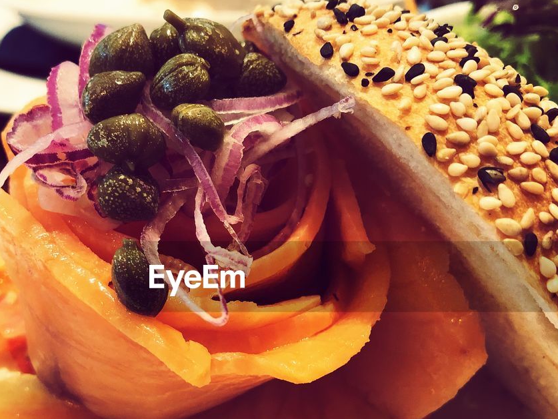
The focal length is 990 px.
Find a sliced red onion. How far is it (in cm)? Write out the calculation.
Position in the image: (192, 162)
Opposite edges: (144, 93), (241, 245)
Apparent size = √((241 - 144)² + (245 - 93)²) = 180 px
Real size ≈ 3.6 cm
Depth = focal length · real size / apparent size = 990 · 3.6 / 180 = 19.8 cm
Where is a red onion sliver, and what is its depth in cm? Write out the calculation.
Position in the image: (299, 127)
Opposite edges: (245, 156), (354, 98)
Apparent size = √((354 - 245)² + (156 - 98)²) = 123 px
Real size ≈ 2.6 cm
Depth = focal length · real size / apparent size = 990 · 2.6 / 123 = 20.9 cm
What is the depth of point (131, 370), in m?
0.205
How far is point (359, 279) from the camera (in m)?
0.219
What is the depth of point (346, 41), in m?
0.213
